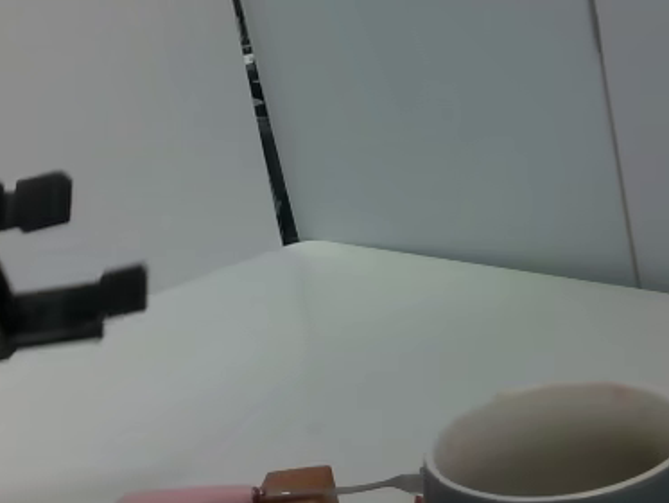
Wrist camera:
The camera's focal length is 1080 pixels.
Between the spot at pixel column 106, row 108 and the spot at pixel column 171, row 498, the one closer to the camera is the spot at pixel column 171, row 498.
Weighing the spot at pixel column 415, row 42 against the spot at pixel column 560, row 52 for camera distance, the nearer is the spot at pixel column 560, row 52.
The actual distance between the spot at pixel column 106, row 108 and the spot at pixel column 415, row 42 is close to 28.1 cm.
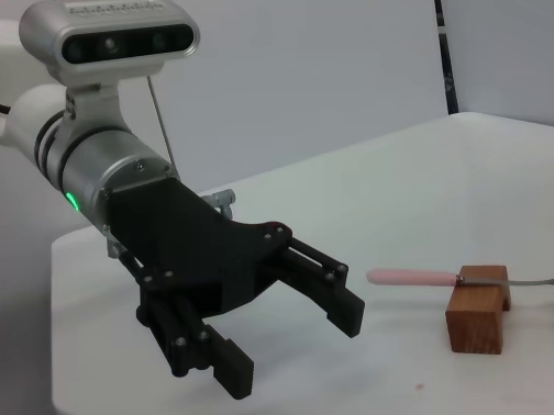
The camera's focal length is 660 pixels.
Between the spot at pixel column 266, row 114 and the spot at pixel column 422, row 311, the one closer to the camera is the spot at pixel column 422, row 311.
Weighing the spot at pixel column 433, row 412 against the spot at pixel column 235, row 114 for camera distance, the nearer is the spot at pixel column 433, row 412.
The actual distance between the spot at pixel column 422, row 311 and the spot at pixel column 152, row 216 is close to 21.2 cm.
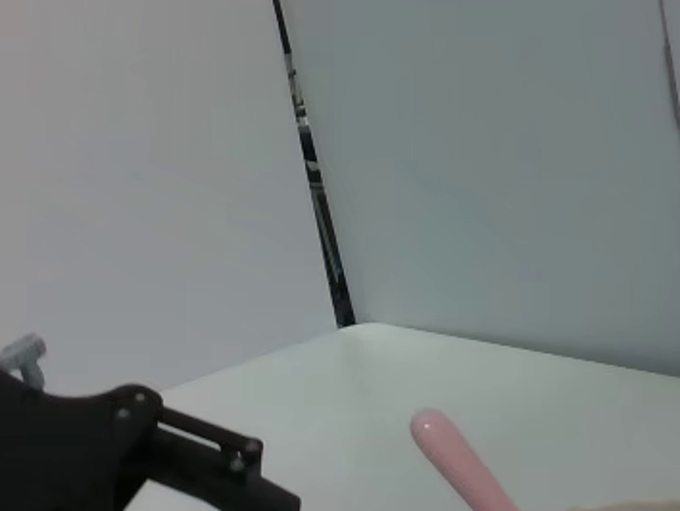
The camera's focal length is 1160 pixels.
Between the spot at pixel column 373, row 106 and the spot at pixel column 340, row 412, the one closer to the camera is the spot at pixel column 340, row 412.
Weighing the spot at pixel column 306, row 216 against the spot at pixel column 508, row 229 for camera distance, the nearer is the spot at pixel column 508, row 229.
The actual distance between the spot at pixel column 306, row 216 and the spot at pixel column 373, row 106 is close to 12.8 cm.
